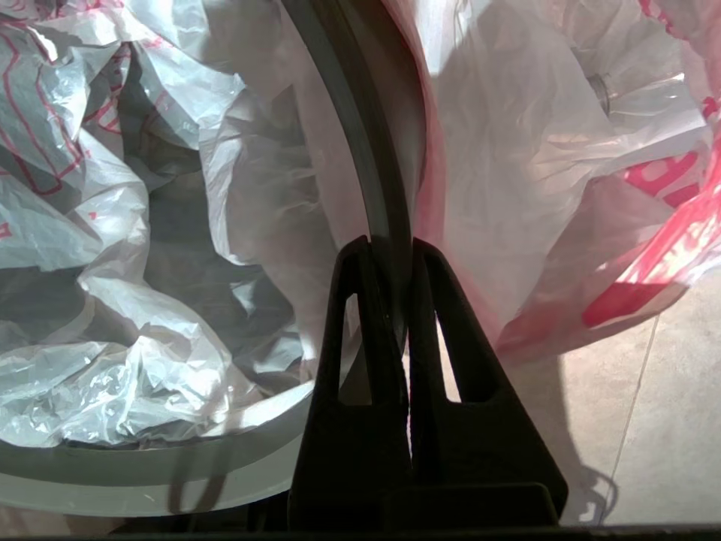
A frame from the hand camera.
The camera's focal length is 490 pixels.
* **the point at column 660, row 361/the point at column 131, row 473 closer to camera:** The point at column 131, row 473.
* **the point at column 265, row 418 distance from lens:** 17.7cm.
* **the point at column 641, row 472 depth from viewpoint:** 59.9cm.
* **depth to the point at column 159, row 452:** 18.1cm.
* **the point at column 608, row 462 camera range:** 59.3cm.
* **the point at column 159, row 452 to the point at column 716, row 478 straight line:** 68.8cm.
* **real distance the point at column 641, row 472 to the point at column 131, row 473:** 62.7cm.
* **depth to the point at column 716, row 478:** 59.7cm.
